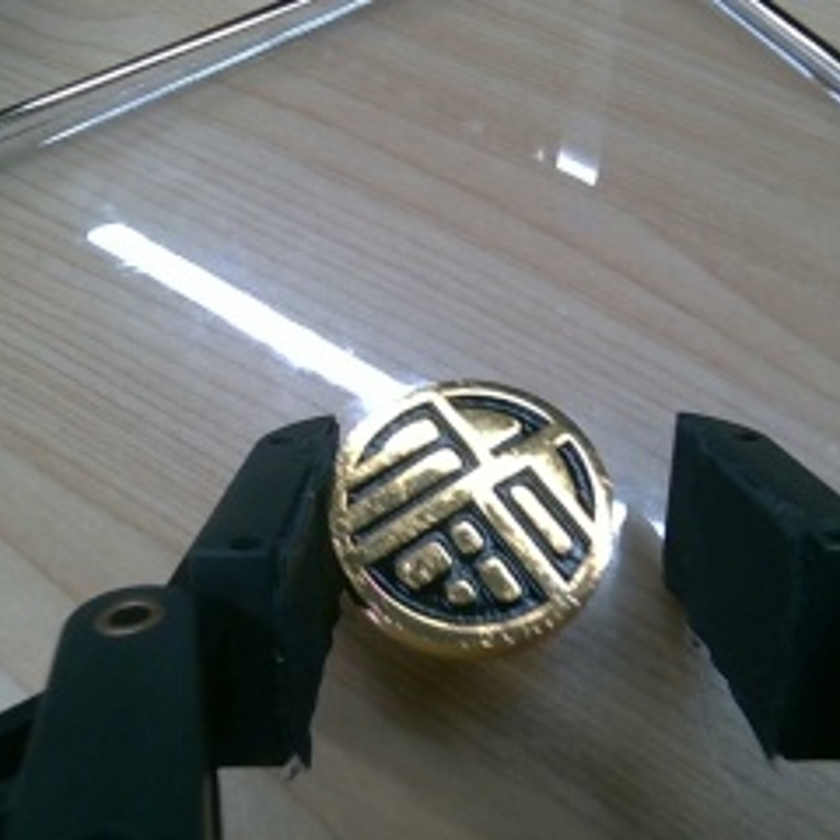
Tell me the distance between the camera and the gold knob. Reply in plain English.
Looks like 8.5 cm.

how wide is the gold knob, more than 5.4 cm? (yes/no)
No.

